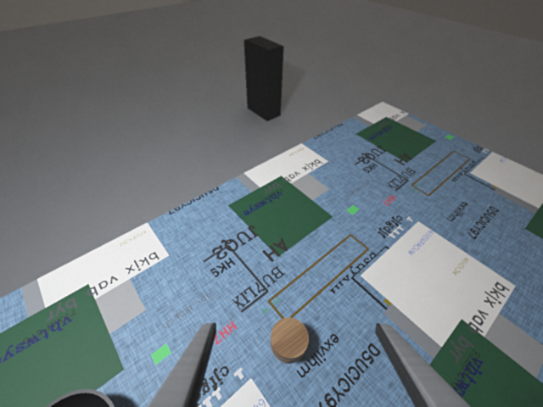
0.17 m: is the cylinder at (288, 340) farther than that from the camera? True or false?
true
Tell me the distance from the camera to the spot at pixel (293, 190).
About 0.472 m from the camera.
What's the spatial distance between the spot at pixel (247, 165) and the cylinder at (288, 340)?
My estimate is 1.315 m.
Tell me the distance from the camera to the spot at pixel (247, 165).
1.543 m or so.
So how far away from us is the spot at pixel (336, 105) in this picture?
It's about 2.025 m away.
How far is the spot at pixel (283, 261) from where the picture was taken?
Depth: 0.378 m.
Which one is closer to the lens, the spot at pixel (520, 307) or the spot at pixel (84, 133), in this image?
The spot at pixel (520, 307) sits closer.
